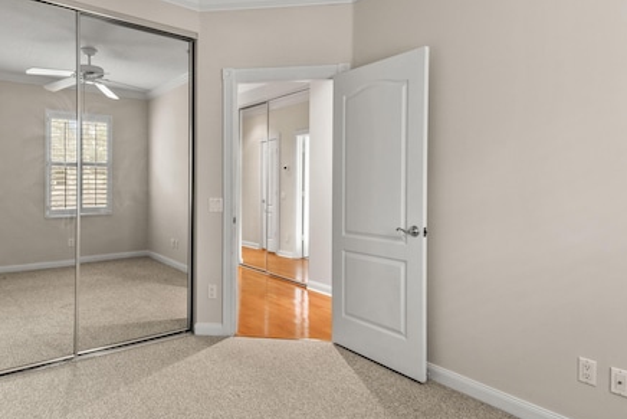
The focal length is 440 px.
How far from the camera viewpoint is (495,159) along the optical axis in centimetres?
254

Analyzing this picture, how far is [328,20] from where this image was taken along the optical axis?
334 centimetres

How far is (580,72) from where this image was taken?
7.18ft

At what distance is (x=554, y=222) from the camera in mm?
2320

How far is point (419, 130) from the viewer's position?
274cm

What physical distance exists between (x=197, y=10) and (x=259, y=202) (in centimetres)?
294

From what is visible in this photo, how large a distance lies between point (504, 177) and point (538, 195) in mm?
204

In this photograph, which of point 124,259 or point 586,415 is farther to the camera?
point 124,259

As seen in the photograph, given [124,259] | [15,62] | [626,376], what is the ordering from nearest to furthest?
[626,376] < [15,62] < [124,259]

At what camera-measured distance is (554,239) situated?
2.32m

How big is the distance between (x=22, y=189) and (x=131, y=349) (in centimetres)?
135

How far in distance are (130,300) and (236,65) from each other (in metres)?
1.99

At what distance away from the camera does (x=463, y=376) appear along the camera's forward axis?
2.73 metres

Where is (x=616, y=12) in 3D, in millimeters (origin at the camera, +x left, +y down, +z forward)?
(-1362, -898, 2066)

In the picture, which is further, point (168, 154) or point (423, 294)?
point (168, 154)

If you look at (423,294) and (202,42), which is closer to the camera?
(423,294)

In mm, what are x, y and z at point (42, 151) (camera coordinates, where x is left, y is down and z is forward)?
(1788, -380, 2709)

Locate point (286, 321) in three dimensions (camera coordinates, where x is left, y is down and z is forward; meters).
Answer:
(0.25, 1.00, 3.96)

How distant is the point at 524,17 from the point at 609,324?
1.58 metres

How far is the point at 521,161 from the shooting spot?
2430 mm

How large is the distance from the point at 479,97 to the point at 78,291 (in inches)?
114

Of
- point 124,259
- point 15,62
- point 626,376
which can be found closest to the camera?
point 626,376

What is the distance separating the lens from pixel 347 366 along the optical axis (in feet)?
9.93
